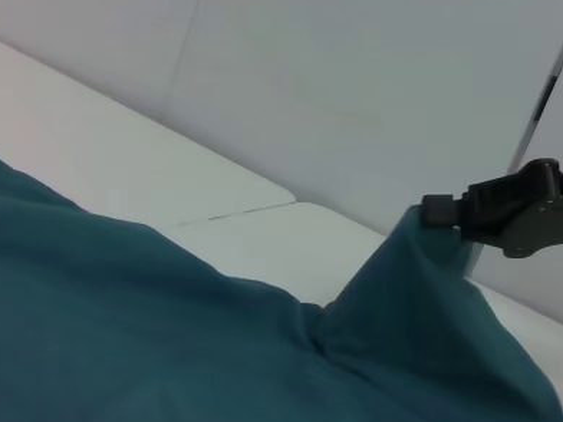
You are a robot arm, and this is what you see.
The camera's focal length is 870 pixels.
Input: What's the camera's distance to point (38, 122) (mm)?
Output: 799 mm.
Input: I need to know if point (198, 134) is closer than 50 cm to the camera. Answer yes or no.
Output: No.
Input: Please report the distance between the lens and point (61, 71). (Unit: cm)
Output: 101.7 cm.
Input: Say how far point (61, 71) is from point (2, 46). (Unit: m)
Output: 0.079 m.
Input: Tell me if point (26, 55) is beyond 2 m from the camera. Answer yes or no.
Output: No.
